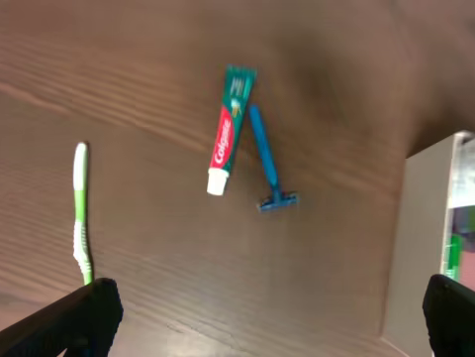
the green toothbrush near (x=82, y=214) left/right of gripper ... Left
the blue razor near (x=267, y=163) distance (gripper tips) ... 23.7 centimeters
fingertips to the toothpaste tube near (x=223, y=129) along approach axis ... 24.6 centimeters
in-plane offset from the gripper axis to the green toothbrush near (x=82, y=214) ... Left 18.3 centimeters, then down 10.0 centimeters
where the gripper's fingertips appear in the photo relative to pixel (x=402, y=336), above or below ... Above
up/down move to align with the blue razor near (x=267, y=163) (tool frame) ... Down 5.7 centimeters
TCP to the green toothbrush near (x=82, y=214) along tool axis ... 20.1 centimeters
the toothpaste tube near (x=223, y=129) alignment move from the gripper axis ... Left 4.3 centimeters, then down 2.6 centimeters
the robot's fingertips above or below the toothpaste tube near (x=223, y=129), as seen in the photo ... Below
